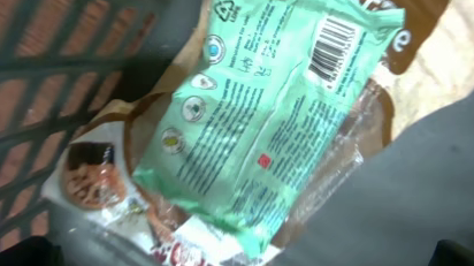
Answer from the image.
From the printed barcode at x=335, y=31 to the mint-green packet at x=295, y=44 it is 18 mm.
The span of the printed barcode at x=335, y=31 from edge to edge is 14 mm.
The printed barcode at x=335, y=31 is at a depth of 156 mm.
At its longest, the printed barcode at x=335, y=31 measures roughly 27 mm.
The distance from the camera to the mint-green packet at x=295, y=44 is 158 mm.
